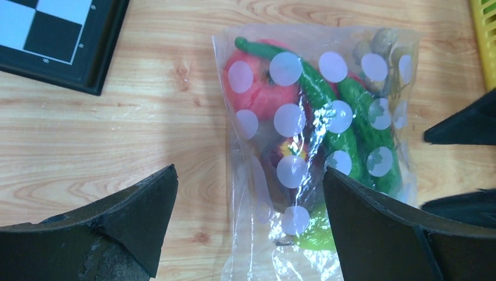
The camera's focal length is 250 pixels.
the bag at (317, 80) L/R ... Right
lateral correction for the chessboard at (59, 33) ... Left
